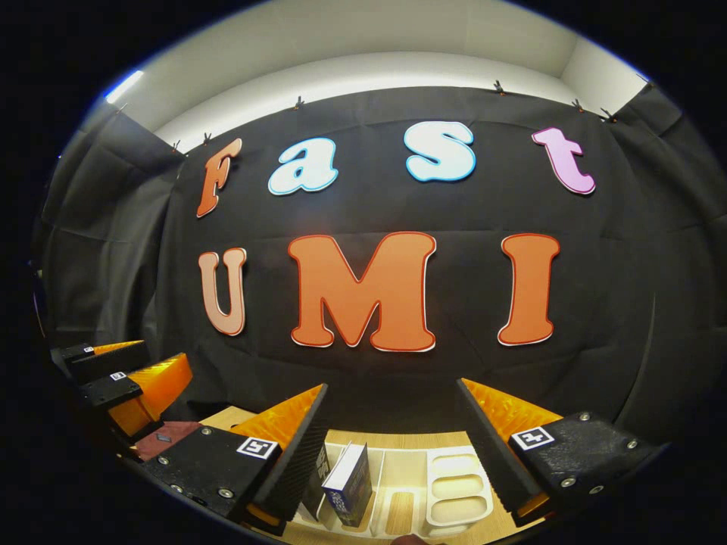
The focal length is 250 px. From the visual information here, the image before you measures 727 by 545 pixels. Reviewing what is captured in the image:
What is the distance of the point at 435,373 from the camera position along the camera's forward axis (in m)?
0.493

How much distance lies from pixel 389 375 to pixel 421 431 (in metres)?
0.273

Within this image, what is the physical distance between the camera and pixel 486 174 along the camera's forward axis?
465 millimetres

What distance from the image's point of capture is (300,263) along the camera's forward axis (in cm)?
57.3

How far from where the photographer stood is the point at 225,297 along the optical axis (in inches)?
26.56

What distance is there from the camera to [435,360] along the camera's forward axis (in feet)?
1.606

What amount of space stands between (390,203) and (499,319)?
376 mm

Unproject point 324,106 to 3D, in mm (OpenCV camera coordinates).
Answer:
(-149, -643, 640)

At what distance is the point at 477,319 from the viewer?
0.460 metres

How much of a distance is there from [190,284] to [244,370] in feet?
1.312

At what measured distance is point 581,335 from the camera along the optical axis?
39.2 centimetres

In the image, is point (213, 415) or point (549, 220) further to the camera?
point (213, 415)

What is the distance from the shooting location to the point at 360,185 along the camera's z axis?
0.553 meters

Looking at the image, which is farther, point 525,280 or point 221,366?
point 221,366

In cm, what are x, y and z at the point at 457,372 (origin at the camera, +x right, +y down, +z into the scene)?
(20.8, 25.7, 47.9)

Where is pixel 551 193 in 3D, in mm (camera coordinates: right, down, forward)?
(434, -217, 415)

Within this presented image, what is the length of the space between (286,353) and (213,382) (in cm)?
44.9

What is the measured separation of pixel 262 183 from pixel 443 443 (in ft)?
3.341

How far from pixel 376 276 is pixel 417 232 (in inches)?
5.34

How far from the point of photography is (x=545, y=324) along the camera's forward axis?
0.416 meters

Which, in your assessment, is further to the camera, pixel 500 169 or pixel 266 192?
pixel 266 192
